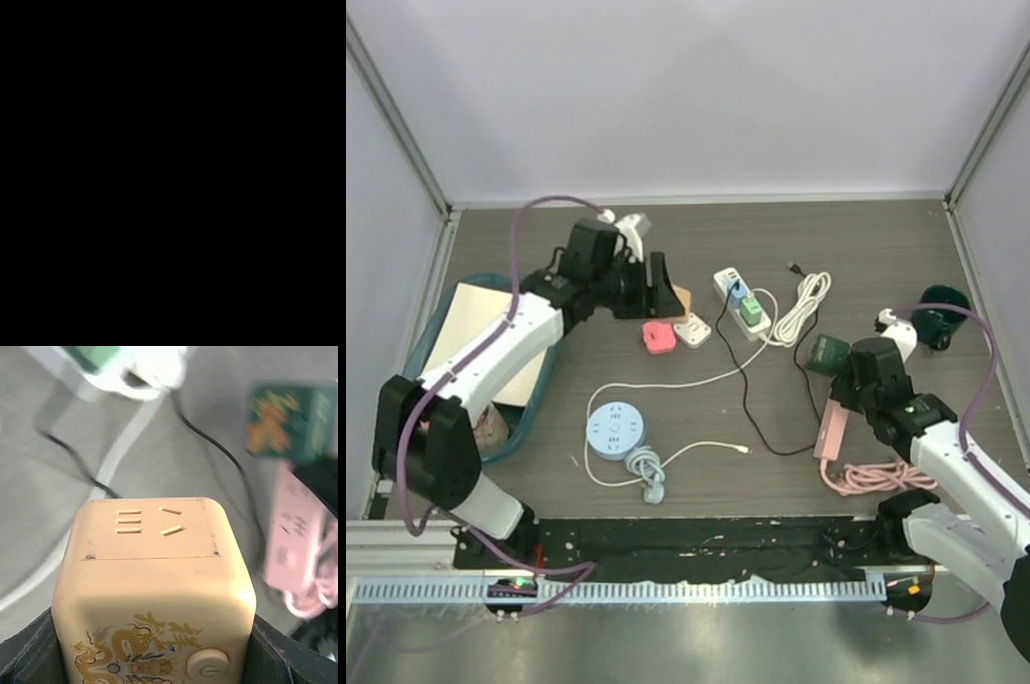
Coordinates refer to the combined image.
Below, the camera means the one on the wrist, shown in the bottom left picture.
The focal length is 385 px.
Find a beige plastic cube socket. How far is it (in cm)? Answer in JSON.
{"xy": [153, 606], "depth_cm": 10.2}
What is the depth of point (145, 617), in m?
0.10
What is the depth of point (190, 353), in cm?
35.0
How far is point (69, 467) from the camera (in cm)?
29.4
